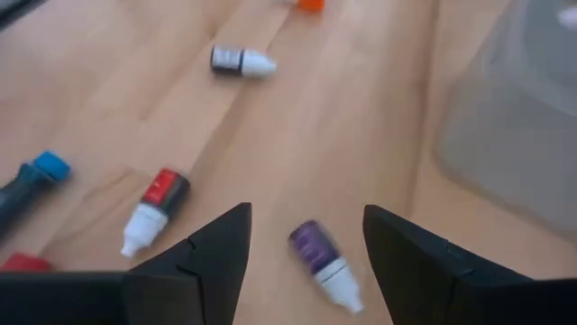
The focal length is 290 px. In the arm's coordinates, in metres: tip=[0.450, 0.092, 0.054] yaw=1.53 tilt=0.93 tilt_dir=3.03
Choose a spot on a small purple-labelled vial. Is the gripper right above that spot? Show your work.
Small purple-labelled vial: pixel (313, 245)
Going straight down, the gripper lands at: (296, 251)
Error right in the picture ≈ 0.008 m
Error up in the picture ≈ 0.002 m
Picture right, in the arm's axes = (cos(yaw), sin(yaw)) = (cos(1.53), sin(1.53)) = (0.041, 0.999)
Picture up, in the arm's axes = (-sin(yaw), cos(yaw)) = (-0.999, 0.041)
Move = error right × picture right + error up × picture up = 0.008 × (0.041, 0.999) + 0.002 × (-0.999, 0.041) = (-0.002, 0.008) m
New position = tip + move = (0.450, 0.092) + (-0.002, 0.008) = (0.448, 0.100) m
Distance to move = √((-0.002)² + 0.008²) = 0.008 m
Lined up (within 0.02 m)? 0.008 < 0.02, so yes
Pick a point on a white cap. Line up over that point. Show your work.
White cap: pixel (259, 67)
Going straight down, the gripper lands at: (296, 251)
Error right in the picture ≈ -0.028 m
Error up in the picture ≈ 0.135 m
Picture right, in the arm's axes = (cos(yaw), sin(yaw)) = (cos(1.53), sin(1.53)) = (0.041, 0.999)
Picture up, in the arm's axes = (-sin(yaw), cos(yaw)) = (-0.999, 0.041)
Move = error right × picture right + error up × picture up = -0.028 × (0.041, 0.999) + 0.135 × (-0.999, 0.041) = (-0.136, -0.022) m
New position = tip + move = (0.450, 0.092) + (-0.136, -0.022) = (0.314, 0.070) m
Distance to move = √((-0.136)² + (-0.022)²) = 0.138 m
Lined up before moving (within 0.02 m)? 0.138 ≥ 0.02, so no
